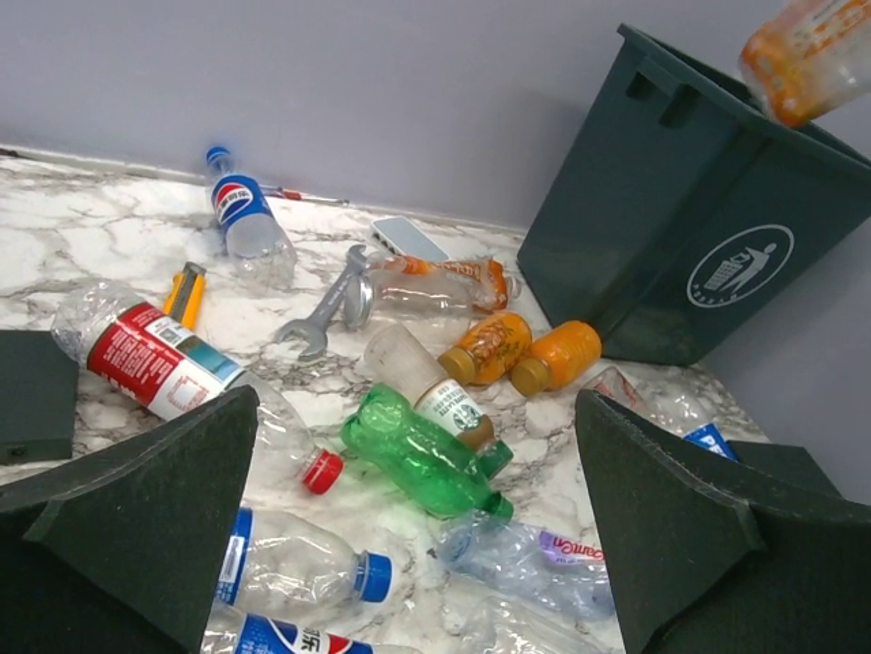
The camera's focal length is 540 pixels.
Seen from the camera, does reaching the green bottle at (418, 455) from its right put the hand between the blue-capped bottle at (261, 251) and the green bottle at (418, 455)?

no

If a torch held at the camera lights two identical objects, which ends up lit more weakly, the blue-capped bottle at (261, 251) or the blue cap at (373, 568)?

the blue-capped bottle

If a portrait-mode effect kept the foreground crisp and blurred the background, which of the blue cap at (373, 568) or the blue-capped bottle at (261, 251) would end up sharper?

the blue cap

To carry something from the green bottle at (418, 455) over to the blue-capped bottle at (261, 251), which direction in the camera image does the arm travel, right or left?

left

